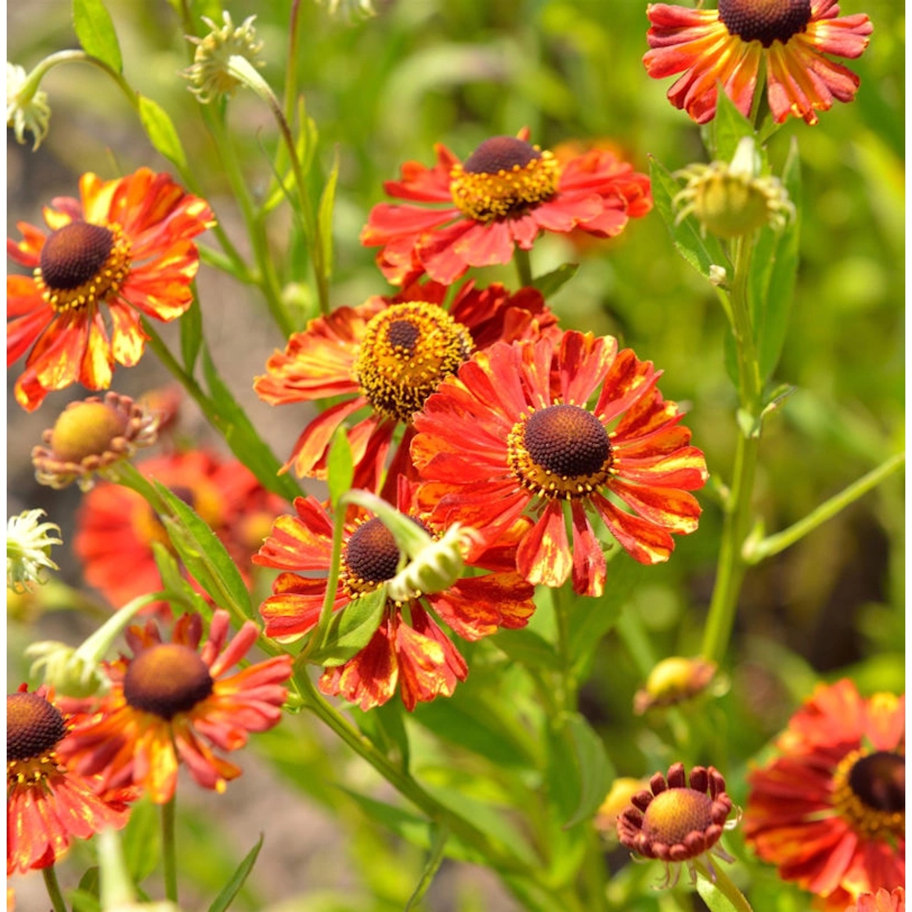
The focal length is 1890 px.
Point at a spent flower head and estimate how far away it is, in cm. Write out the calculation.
Position in the image: (92, 439)
Opposite edges: (34, 472), (149, 408)
Size in the image = √((149 - 34)² + (472 - 408)²) = 132 px
Actual size ≈ 2.2 cm
Depth = focal length · actual size / size in the image = 1890 · 2.2 / 132 = 31.5 cm
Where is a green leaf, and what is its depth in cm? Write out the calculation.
Position in the image: (775, 275)
Opposite edges: (762, 377), (793, 137)
Size in the image = √((793 - 762)² + (377 - 137)²) = 242 px
Actual size ≈ 4.5 cm
Depth = focal length · actual size / size in the image = 1890 · 4.5 / 242 = 35.1 cm
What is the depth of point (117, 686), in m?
0.297
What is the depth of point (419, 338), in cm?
33.2
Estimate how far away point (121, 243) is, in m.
0.350
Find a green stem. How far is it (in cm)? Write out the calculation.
Position in the image: (743, 465)
Opposite edges: (722, 658), (751, 239)
Size in the image = √((751 - 722)² + (658 - 239)²) = 420 px
Actual size ≈ 7.7 cm
Depth = focal length · actual size / size in the image = 1890 · 7.7 / 420 = 34.6 cm
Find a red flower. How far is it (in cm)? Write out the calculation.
Position in the image: (390, 364)
Opposite edges: (286, 462), (532, 290)
Size in the image = √((532 - 286)² + (462 - 290)²) = 300 px
Actual size ≈ 5.4 cm
Depth = focal length · actual size / size in the image = 1890 · 5.4 / 300 = 34.0 cm
